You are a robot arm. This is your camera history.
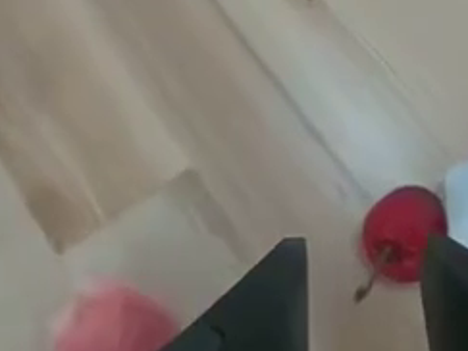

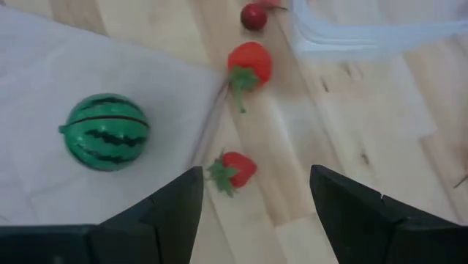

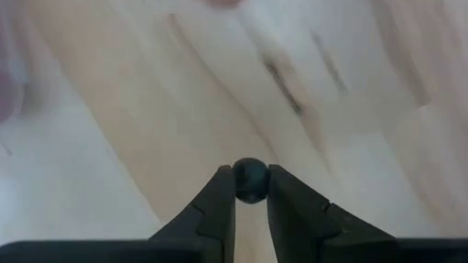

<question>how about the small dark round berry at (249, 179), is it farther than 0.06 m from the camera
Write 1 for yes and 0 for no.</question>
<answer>1</answer>
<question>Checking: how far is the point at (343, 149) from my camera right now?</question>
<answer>0.133 m</answer>
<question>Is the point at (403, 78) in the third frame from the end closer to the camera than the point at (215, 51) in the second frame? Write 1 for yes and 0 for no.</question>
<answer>1</answer>
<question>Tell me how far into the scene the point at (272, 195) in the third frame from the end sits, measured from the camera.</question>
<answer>0.178 m</answer>
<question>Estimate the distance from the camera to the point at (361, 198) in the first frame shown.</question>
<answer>0.175 m</answer>
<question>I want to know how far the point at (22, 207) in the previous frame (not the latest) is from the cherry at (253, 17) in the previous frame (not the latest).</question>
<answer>0.276 m</answer>
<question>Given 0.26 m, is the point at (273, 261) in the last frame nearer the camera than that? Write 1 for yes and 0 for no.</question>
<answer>1</answer>
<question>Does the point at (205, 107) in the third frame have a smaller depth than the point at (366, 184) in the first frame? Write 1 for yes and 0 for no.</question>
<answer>1</answer>
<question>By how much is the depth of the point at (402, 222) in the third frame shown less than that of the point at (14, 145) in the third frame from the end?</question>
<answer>0.047 m</answer>
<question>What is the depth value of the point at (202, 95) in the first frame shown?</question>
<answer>0.187 m</answer>
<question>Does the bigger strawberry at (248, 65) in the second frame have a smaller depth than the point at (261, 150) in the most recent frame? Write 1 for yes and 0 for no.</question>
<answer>0</answer>
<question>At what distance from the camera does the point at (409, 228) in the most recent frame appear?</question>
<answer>0.141 m</answer>
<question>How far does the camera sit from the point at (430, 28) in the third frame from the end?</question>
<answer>0.186 m</answer>
